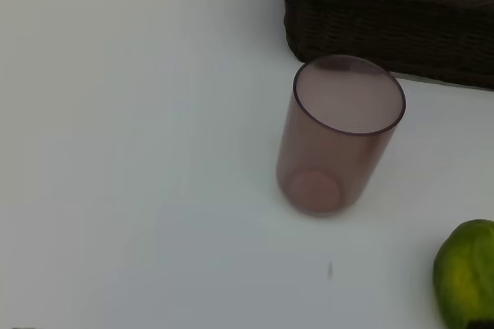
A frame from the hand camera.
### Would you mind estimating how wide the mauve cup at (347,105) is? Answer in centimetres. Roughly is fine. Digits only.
6

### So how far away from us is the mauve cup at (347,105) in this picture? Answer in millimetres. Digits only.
405

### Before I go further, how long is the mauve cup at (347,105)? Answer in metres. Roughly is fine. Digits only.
0.11

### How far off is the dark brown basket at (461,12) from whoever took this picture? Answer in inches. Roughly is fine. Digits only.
18

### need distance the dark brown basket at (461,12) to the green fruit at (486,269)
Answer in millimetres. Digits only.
201

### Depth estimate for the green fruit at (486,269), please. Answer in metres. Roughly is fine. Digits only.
0.36

